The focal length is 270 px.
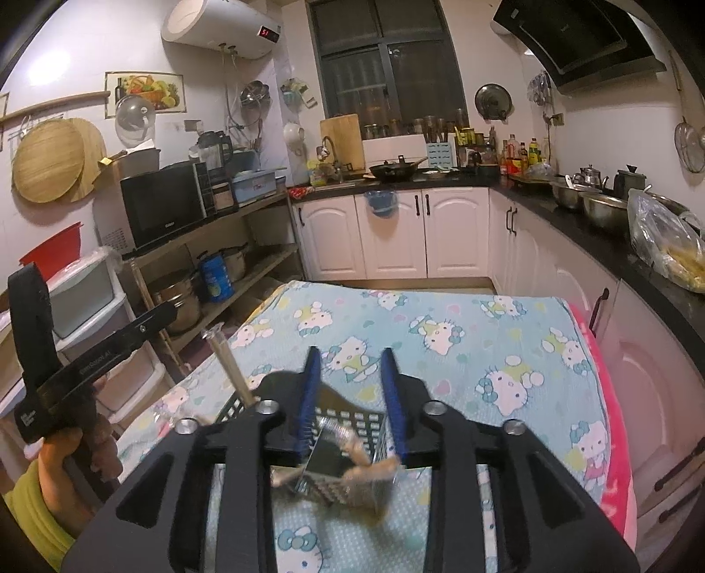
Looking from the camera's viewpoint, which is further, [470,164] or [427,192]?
[470,164]

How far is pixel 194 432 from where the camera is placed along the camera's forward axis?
0.061 meters

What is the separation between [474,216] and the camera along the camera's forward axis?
1.451 m

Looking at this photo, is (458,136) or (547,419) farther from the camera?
(458,136)

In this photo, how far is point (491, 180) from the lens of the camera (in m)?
1.352

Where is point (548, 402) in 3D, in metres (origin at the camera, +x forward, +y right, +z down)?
(0.297, 0.296, 0.169)

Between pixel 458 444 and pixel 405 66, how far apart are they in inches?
96.54

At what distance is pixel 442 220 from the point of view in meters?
1.524

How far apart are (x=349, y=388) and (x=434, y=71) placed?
2.300m

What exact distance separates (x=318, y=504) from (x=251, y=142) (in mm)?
2161

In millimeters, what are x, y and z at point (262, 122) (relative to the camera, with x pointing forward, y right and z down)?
(1702, -667, -1273)

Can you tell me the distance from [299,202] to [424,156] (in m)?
1.012

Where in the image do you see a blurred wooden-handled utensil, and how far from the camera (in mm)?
[372,468], 138 mm

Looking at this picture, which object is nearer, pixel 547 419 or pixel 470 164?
pixel 547 419

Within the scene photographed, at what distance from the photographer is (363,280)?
187.3 centimetres

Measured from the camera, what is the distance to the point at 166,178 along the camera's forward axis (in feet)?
2.654

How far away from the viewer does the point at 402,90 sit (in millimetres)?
1729

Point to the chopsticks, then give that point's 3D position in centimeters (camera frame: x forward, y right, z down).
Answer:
(228, 366), at (25.9, -12.9, 8.1)

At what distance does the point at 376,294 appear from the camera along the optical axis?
685mm
